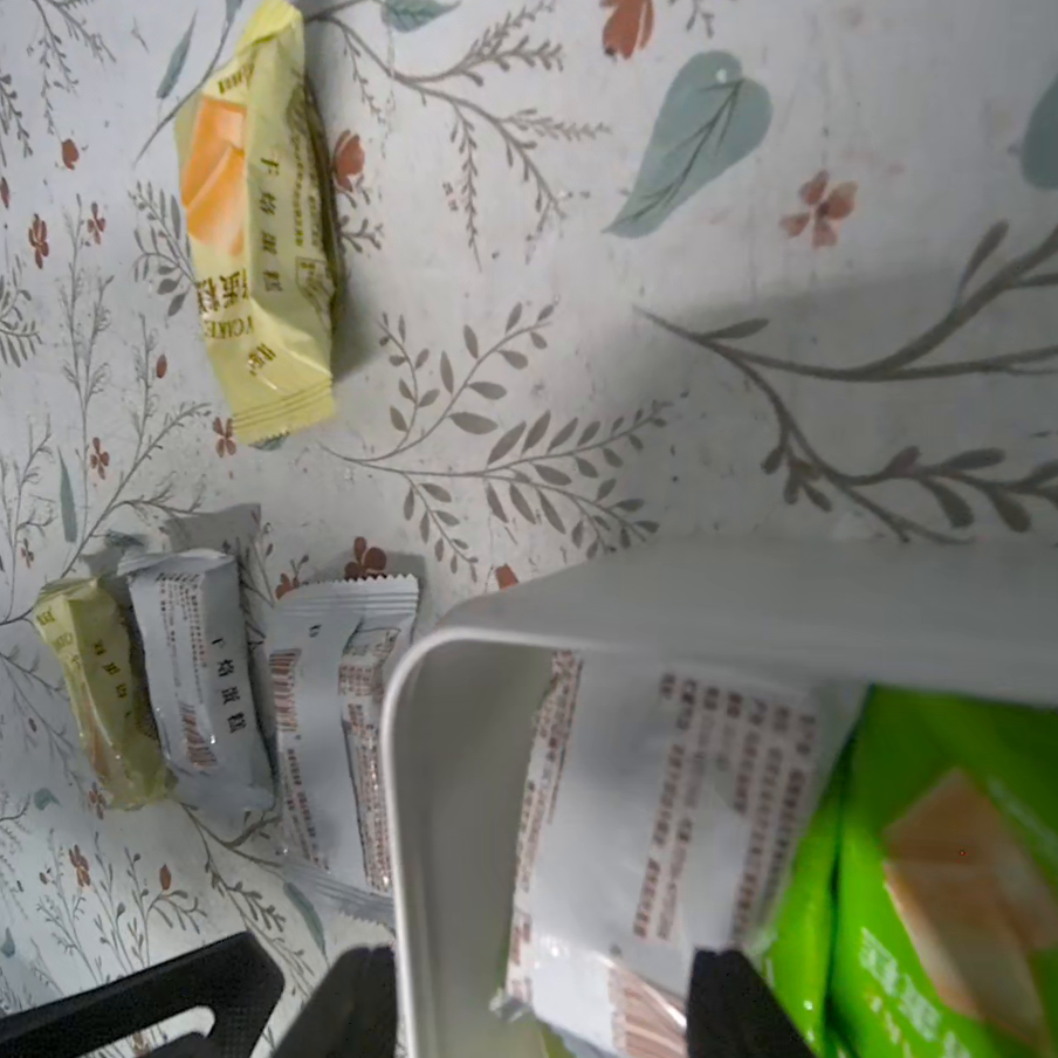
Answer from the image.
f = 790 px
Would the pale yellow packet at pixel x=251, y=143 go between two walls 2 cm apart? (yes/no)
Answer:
No
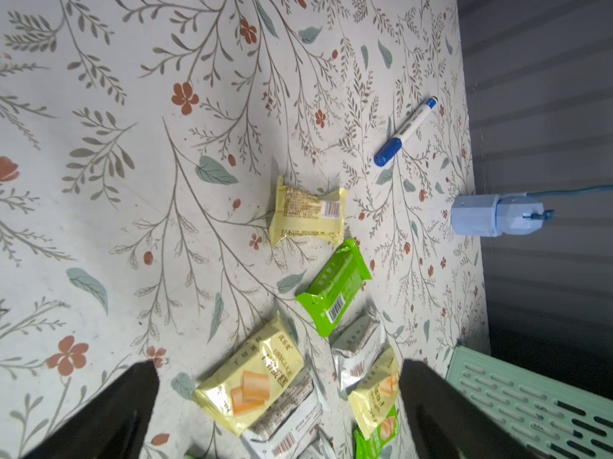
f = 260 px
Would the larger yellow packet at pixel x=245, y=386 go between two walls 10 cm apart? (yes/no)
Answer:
Yes
